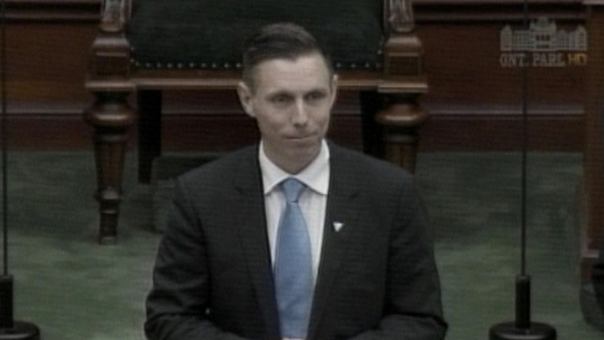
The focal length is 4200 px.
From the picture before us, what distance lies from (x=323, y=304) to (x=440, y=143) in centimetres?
845

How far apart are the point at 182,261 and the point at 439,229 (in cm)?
631

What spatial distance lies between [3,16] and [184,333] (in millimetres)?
4441

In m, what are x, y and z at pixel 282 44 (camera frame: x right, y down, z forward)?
(-0.04, -0.25, 8.27)

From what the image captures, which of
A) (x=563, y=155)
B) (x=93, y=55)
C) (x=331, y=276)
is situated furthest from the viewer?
(x=563, y=155)

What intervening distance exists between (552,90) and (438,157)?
1.90 ft

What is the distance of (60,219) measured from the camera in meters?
14.9

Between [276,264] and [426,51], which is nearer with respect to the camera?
[276,264]

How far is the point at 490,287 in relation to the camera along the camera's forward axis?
13.3 meters

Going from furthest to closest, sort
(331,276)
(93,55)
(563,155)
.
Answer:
(563,155), (93,55), (331,276)

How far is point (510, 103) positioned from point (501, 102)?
0.16 feet

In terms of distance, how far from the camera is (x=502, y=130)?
16.7 meters

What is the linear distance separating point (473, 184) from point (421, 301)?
24.1ft

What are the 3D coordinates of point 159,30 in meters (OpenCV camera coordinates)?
(-0.47, -0.46, 13.82)

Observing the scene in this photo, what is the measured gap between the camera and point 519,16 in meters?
16.5

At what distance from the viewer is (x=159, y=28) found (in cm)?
1383

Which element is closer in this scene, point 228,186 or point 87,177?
point 228,186

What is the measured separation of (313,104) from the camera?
821 centimetres

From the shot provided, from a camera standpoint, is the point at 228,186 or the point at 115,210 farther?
the point at 115,210

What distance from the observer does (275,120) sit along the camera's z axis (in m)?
8.21

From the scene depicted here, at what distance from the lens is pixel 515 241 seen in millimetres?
14273

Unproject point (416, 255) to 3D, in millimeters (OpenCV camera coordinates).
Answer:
(229, 171, 8398)

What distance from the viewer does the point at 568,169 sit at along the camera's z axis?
52.9ft
